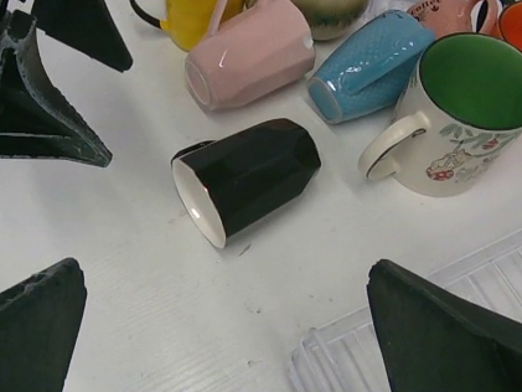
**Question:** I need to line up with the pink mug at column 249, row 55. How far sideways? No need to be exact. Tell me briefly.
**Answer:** Looks like 2 cm to the right.

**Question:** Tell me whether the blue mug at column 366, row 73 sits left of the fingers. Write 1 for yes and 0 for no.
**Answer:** 0

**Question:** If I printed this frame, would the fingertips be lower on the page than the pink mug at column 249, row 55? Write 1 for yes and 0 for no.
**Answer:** 1.

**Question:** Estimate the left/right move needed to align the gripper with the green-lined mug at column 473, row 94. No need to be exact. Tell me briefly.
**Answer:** Around 22 cm to the right.

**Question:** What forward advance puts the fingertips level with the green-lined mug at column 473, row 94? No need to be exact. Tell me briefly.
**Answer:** About 28 cm along the axis.

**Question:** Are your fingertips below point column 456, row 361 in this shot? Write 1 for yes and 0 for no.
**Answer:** 0.

